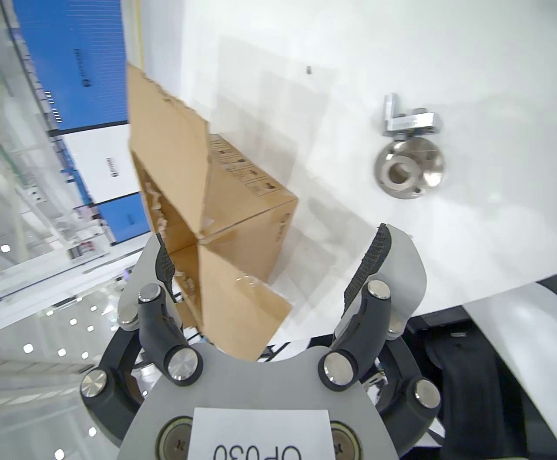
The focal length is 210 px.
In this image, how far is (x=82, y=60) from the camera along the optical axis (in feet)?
6.44

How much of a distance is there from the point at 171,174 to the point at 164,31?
90.34 inches

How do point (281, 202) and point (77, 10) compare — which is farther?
point (77, 10)

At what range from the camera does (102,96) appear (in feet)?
7.68

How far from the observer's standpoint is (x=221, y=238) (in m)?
0.24

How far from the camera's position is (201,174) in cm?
18.4

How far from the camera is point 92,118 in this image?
8.042 feet

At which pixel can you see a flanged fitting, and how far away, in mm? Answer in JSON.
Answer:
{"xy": [408, 167], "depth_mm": 173}

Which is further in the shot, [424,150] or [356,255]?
[356,255]

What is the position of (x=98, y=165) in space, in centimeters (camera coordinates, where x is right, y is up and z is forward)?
(-249.6, 78.6, 294.4)

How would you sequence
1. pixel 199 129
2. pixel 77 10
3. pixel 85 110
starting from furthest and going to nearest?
pixel 85 110, pixel 77 10, pixel 199 129

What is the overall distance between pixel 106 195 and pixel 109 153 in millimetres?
838

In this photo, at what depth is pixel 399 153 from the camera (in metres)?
0.17

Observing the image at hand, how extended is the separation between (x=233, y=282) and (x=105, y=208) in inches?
171.40

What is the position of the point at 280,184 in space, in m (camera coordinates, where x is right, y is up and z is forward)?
(0.018, 0.056, 0.327)

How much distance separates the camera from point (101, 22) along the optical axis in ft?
6.00

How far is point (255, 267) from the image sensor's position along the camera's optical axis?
373 millimetres

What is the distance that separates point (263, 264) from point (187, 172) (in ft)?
0.79
